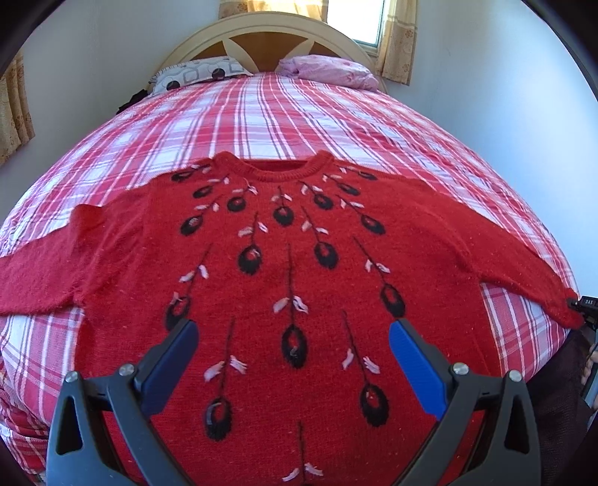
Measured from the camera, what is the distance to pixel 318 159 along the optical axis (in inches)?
11.76

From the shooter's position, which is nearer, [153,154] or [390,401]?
[390,401]

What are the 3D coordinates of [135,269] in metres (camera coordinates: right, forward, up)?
(-0.136, 0.165, -0.012)

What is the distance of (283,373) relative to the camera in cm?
13.2

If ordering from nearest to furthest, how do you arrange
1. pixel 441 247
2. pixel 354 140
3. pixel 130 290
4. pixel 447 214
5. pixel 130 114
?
pixel 130 290 < pixel 441 247 < pixel 447 214 < pixel 354 140 < pixel 130 114

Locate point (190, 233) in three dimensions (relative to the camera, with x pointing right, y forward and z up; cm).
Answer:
(-9.6, 19.9, 2.0)

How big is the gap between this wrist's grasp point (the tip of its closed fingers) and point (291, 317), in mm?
27

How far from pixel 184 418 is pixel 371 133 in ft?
1.863

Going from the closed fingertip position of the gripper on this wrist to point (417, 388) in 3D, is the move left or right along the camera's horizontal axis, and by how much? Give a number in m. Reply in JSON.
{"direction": "right", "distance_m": 0.052}

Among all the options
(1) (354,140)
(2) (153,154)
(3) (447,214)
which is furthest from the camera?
(1) (354,140)

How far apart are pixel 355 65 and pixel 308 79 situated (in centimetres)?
45.5

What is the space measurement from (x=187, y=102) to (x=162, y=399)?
0.878 m

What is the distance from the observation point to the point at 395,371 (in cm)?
13.0

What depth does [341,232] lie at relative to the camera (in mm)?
210

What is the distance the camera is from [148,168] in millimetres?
297

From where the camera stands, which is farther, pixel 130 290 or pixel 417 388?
pixel 130 290

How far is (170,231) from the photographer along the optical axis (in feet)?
0.649

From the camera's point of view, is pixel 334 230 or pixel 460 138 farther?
pixel 460 138

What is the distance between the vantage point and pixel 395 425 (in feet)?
0.353

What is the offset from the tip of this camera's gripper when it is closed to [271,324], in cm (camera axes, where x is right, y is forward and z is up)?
(-1.4, 2.1, -1.3)

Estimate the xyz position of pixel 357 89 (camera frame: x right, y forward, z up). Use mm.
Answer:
(384, 1052, 977)

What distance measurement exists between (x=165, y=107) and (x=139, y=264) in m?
0.755

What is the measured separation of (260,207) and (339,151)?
0.215 m

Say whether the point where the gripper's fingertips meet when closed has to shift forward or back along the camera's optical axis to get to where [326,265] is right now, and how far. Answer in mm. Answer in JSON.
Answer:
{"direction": "forward", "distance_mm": 54}

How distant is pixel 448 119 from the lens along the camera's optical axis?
1403mm

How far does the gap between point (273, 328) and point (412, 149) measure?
1.599ft

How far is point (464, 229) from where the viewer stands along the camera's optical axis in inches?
8.60
